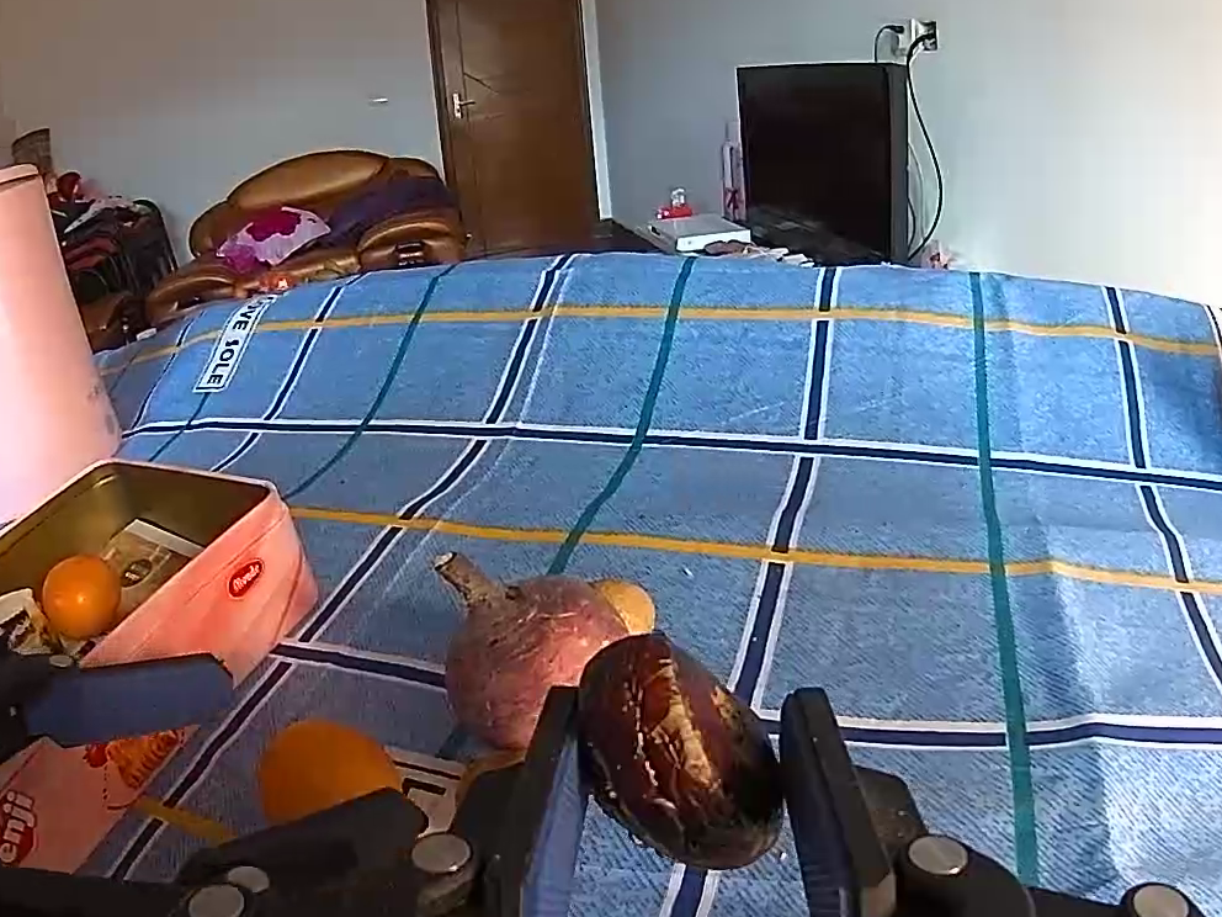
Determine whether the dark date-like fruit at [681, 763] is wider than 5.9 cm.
no
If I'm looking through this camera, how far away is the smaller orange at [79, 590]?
23.2 cm
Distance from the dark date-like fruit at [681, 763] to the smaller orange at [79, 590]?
27.5 cm
